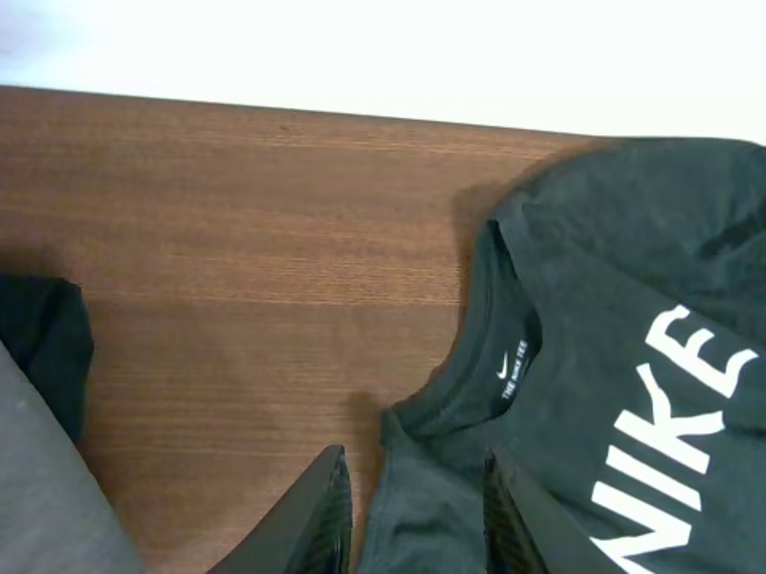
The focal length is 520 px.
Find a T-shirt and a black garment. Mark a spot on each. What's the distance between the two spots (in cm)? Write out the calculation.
T-shirt: at (687, 367), depth ~ 40.7 cm
Black garment: at (31, 308), depth ~ 29.0 cm
Gap across the image ~ 43.3 cm
Depth gap = 40.7 - 29.0 = 11.7 cm
Straight-line distance = sqrt(gap across the image**2 + depth gap**2) = sqrt(43.3**2 + 11.7**2) = 44.9 cm
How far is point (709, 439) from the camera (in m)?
0.400
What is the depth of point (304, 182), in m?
0.381
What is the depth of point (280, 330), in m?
0.358
